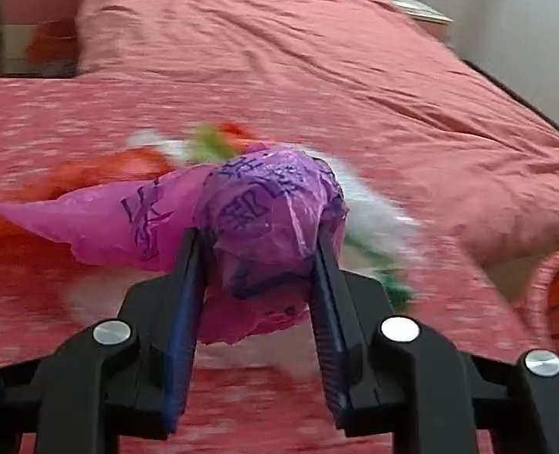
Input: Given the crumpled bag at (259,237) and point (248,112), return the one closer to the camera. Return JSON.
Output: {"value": "crumpled bag at (259,237)"}
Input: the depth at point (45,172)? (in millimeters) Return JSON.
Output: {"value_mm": 381}
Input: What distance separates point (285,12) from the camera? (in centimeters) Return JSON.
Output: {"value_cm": 185.0}
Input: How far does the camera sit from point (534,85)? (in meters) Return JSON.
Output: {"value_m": 2.757}
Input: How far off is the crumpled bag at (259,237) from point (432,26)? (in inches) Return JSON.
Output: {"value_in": 110.3}
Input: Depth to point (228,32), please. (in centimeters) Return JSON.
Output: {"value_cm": 152.9}
